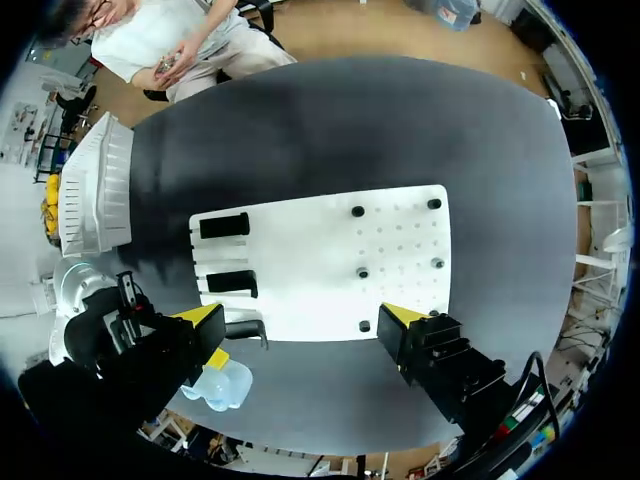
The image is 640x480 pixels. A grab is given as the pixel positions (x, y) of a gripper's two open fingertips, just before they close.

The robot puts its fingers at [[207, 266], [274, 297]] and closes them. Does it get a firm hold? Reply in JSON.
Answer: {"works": true}

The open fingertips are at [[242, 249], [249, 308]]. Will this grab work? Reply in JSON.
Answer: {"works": true}

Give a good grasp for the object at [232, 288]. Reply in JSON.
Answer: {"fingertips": [[236, 260], [242, 298]]}

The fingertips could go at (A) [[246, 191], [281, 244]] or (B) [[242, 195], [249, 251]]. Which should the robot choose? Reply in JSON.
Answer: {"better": "B", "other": "slips"}

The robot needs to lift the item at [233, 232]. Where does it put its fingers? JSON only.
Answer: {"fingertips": [[227, 207], [232, 245]]}

